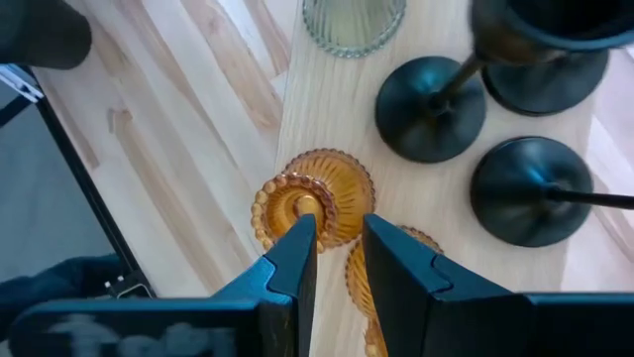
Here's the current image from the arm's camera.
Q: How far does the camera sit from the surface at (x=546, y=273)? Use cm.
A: 20.2
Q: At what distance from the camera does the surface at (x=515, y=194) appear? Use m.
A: 0.187
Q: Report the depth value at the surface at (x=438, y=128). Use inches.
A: 7.6
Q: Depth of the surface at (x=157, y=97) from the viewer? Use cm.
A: 40.4
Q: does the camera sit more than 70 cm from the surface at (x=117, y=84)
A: no
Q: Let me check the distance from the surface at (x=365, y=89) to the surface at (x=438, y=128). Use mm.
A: 56
